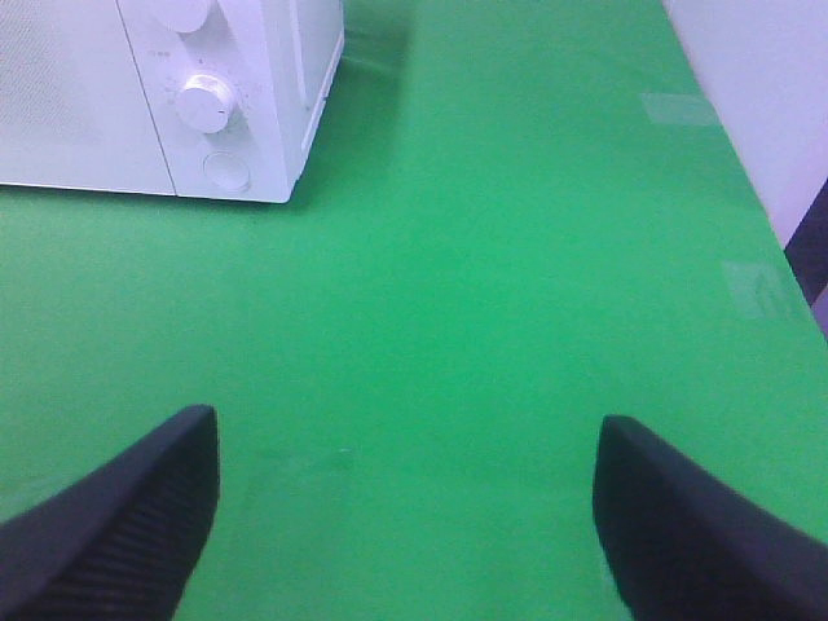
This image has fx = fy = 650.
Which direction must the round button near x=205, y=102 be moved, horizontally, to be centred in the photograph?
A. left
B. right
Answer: B.
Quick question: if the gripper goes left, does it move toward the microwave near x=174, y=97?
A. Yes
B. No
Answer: A.
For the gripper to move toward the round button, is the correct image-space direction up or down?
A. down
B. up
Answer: B.
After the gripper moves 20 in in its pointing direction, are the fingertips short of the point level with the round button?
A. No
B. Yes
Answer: A.
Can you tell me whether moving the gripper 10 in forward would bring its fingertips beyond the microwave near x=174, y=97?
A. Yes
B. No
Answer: B.
